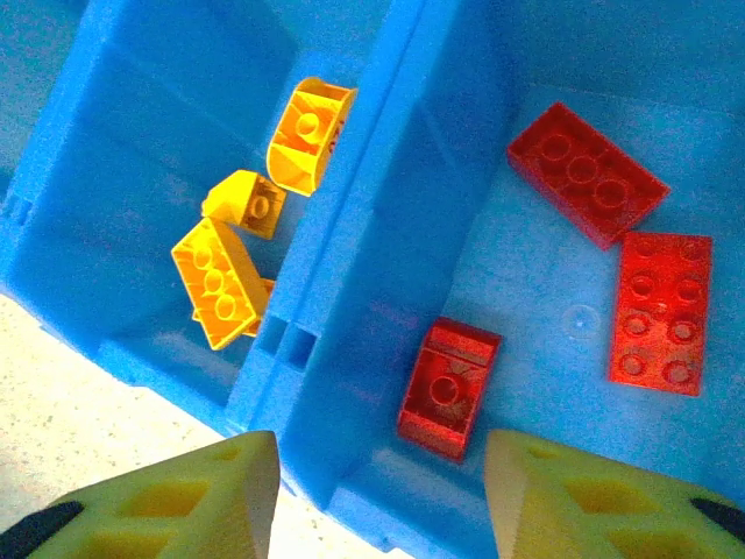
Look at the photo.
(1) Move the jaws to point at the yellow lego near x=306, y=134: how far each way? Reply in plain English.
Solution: To line the gripper up with the yellow lego near x=306, y=134, it should move 3.8 centimeters to the left and 3.7 centimeters up.
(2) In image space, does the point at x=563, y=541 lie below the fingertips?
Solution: Yes.
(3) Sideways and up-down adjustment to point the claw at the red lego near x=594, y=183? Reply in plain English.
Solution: In the plane at right angles to the fingers, the tool must move to align with the red lego near x=594, y=183 by 9.6 centimeters to the right and 2.3 centimeters up.
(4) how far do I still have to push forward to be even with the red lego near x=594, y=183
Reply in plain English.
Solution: In the pointing direction, the distance still to close between the jaws and the red lego near x=594, y=183 is 13.2 centimeters.
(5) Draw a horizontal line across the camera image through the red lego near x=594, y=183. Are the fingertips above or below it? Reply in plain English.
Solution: The fingertips appear below the red lego near x=594, y=183 in the camera image.
